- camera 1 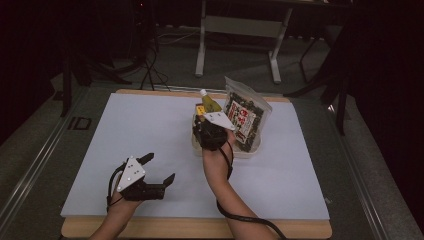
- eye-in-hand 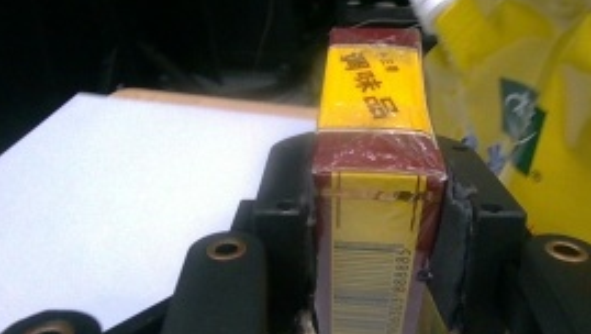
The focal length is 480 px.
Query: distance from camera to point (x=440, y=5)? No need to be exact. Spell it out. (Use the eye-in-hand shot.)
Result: sixteen centimetres
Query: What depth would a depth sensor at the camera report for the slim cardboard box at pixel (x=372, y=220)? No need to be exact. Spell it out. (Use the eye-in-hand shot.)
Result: eight centimetres
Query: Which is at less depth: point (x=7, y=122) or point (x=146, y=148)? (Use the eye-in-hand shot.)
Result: point (x=146, y=148)
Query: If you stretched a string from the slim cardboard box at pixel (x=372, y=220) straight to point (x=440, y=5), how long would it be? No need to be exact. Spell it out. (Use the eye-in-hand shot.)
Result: eleven centimetres
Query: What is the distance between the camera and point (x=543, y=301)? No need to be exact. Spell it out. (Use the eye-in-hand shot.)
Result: six centimetres
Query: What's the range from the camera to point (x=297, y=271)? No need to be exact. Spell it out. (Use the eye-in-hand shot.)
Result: seven centimetres
